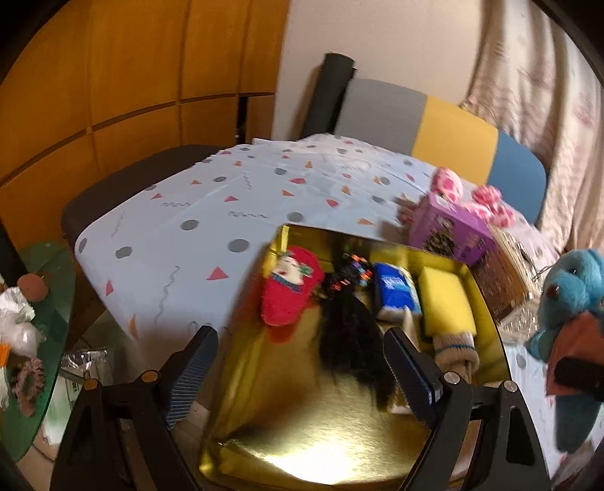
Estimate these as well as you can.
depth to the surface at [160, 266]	270mm
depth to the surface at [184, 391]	70mm
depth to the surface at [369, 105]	845mm
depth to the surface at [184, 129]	738mm
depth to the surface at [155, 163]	546mm
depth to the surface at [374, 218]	418mm
